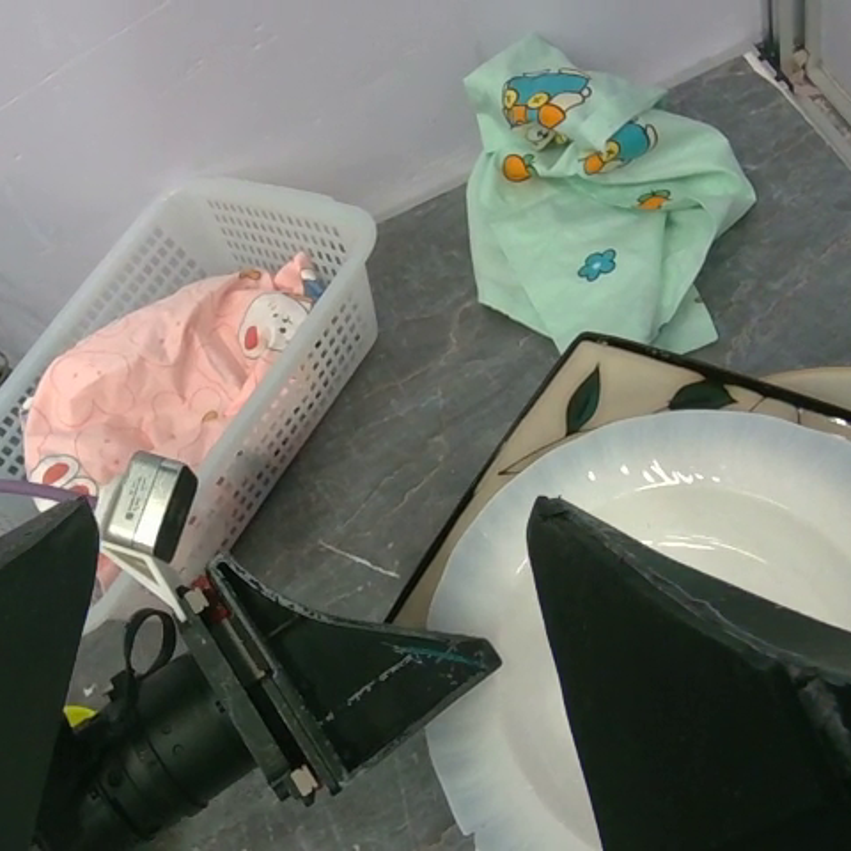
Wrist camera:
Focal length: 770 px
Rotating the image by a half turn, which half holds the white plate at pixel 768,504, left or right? left
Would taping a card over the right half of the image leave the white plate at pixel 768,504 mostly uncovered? no
